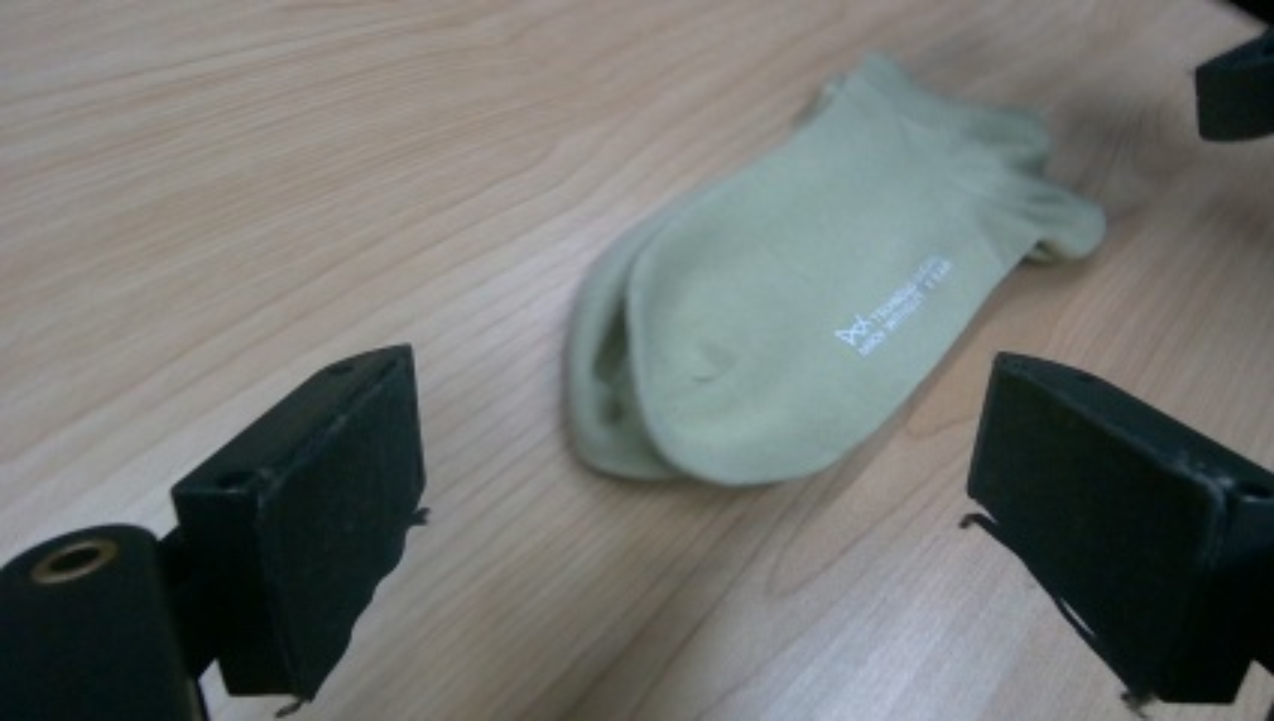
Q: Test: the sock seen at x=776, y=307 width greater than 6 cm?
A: Yes
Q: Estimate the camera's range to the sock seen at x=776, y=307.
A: ~17.2 cm
